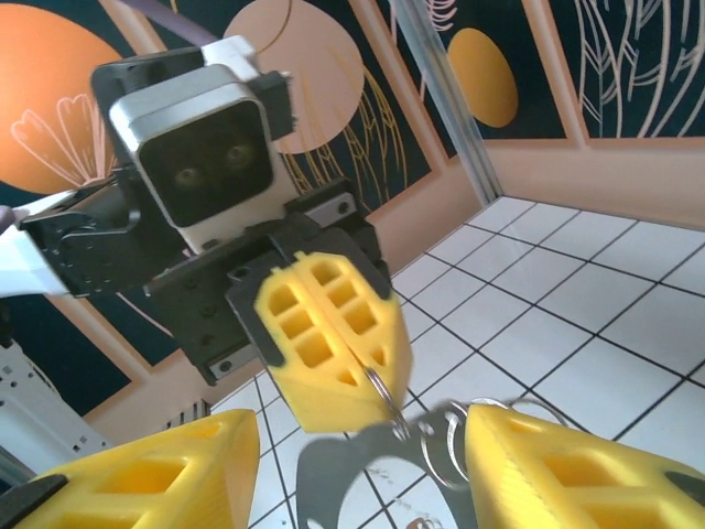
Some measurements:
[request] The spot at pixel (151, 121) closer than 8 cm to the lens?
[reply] No.
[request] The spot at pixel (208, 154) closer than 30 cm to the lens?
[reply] Yes.
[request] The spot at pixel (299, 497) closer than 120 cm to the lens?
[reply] Yes.
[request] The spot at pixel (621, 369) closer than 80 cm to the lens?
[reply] Yes.
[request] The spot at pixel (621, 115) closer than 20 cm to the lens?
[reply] No.
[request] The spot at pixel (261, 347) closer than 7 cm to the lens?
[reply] No.
